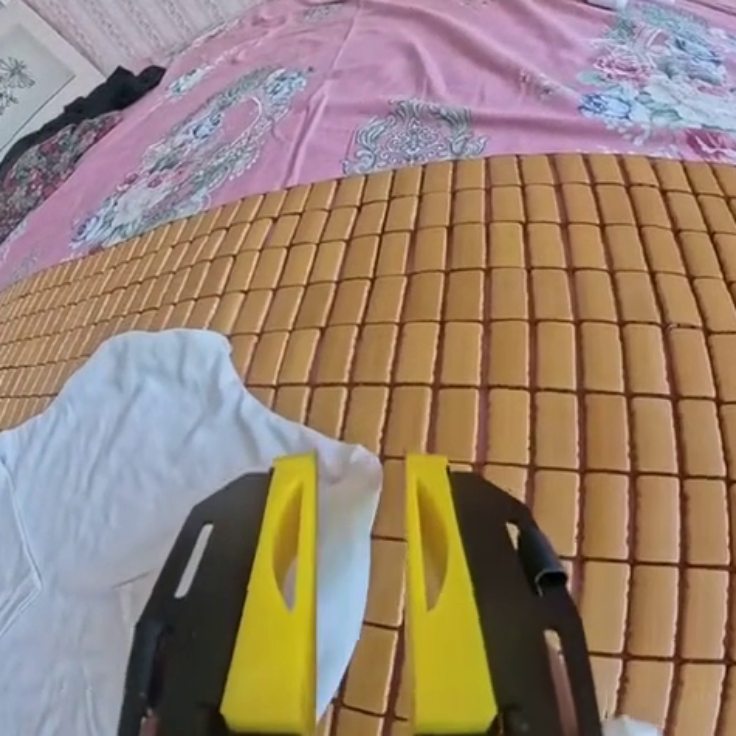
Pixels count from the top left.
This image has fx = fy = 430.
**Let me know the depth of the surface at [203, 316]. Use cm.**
30.0 centimeters

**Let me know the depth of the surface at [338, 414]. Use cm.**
22.2 centimeters

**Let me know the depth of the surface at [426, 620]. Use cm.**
6.5 centimeters

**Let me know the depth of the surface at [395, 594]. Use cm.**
16.6 centimeters

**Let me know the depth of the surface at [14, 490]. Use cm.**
29.0 centimeters

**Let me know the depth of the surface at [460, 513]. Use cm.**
8.9 centimeters

